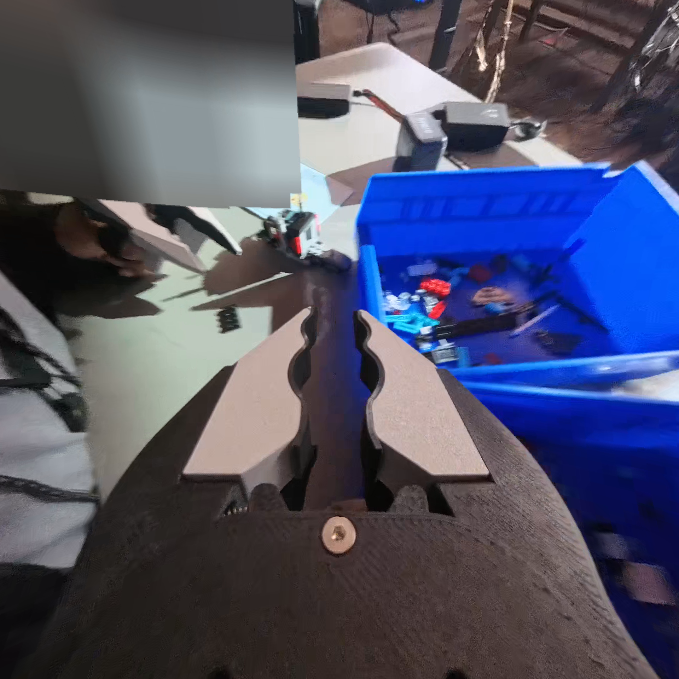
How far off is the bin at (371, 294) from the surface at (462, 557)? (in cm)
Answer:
25.0 centimetres
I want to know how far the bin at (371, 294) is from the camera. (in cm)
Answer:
28.4 centimetres
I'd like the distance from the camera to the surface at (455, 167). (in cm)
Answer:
45.6 centimetres
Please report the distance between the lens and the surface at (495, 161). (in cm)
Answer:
46.3 centimetres
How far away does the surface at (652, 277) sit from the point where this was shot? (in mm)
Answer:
282 millimetres
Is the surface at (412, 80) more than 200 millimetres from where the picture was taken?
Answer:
yes
